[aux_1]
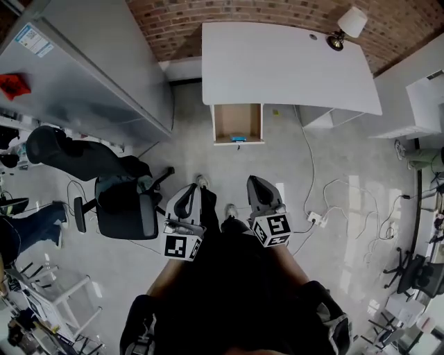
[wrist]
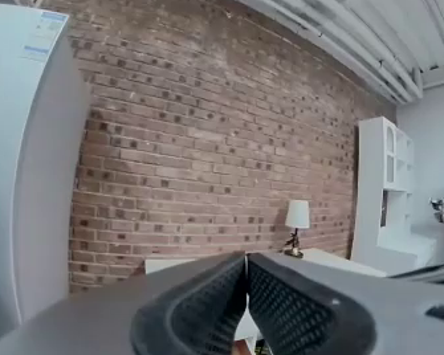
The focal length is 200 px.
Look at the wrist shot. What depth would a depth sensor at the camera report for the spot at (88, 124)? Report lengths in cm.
88.6
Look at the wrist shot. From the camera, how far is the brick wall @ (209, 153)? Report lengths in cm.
114.1
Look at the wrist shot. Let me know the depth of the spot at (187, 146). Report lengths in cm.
108.9
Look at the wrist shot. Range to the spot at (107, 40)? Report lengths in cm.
88.3
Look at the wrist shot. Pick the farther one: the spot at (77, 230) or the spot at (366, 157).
spot at (366, 157)
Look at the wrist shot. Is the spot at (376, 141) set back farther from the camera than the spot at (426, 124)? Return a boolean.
False
